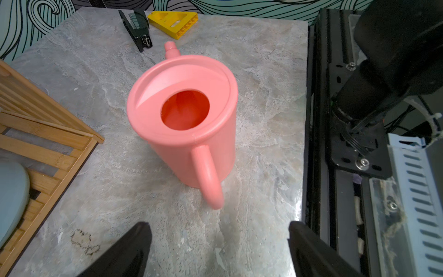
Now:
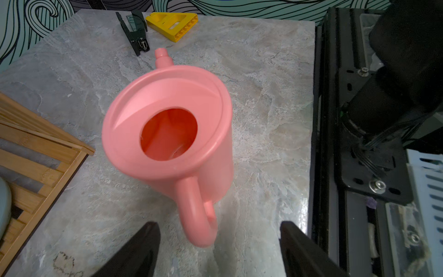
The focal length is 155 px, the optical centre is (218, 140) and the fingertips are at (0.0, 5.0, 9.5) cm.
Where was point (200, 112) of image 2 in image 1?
[211, 92]
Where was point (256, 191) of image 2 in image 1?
[256, 172]
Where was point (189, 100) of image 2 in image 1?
[201, 83]
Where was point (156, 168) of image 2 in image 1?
[177, 136]
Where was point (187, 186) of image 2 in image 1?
[202, 153]
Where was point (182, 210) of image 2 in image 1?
[198, 174]
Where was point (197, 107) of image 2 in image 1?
[209, 88]
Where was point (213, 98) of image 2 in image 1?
[222, 82]
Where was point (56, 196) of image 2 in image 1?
[70, 180]
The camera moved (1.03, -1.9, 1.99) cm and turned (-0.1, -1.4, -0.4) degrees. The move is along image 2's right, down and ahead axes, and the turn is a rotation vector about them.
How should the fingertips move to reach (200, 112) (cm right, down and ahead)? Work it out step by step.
Match in image 1: (211, 92)
Lens distortion: small, but non-square pixels can throw off triangulation
Depth by eye ≈ 11.0 cm
Right of the camera = (x − centre x) × depth ÷ focal length = (200 − 218) × 11.0 ÷ 155 = -1.3 cm
Down from the camera = (y − centre y) × depth ÷ focal length = (112 − 140) × 11.0 ÷ 155 = -2.0 cm
Offset = (right, down, depth) − fingertips = (-1.3, -2.0, 11.0) − (0.0, 5.0, 9.5) = (-1.3, -7.0, 1.5) cm
Would the fingertips close on that exact spot? no
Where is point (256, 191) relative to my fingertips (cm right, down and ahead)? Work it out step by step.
Match in image 1: (256, 172)
Lens distortion: small
Corrected for the turn = (256, 172) rotated by (0.1, 1.4, 0.4) degrees = (260, 172)
Disparity in y = 172 − 191 = -19 px
Pixels from centre = 172 − 140 = 32 px
Depth = (focal length × move down − pixels from centre × move ahead) ÷ disparity = (155 × (-1.9) − 32 × 1.99) ÷ (-19) = (-294.5 − 63.68) ÷ (-19) = -358.18 ÷ (-19) = 18.9 cm
Right of the camera ≈ 4.5 cm
Down from the camera ≈ 5.7 cm
Offset = (right, down, depth) − fingertips = (4.5, 5.7, 18.9) − (0.0, 5.0, 9.5) = (4.5, 0.7, 9.4) cm
Would the fingertips close on that exact spot? no
